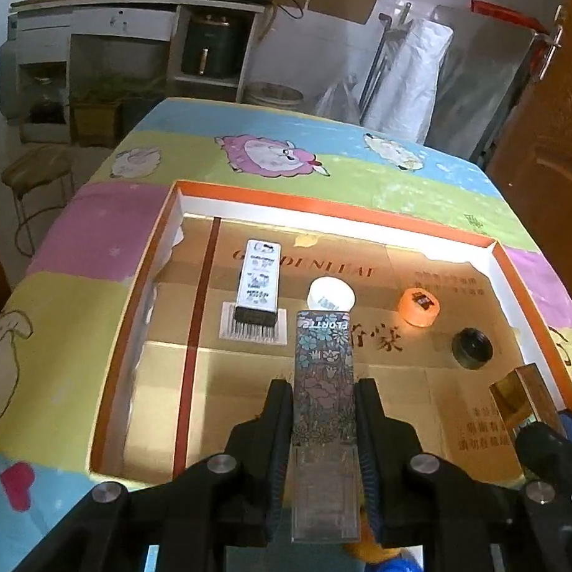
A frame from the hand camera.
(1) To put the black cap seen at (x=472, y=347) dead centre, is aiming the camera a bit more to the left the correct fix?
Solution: no
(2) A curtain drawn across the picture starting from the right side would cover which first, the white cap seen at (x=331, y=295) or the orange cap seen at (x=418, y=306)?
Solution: the orange cap
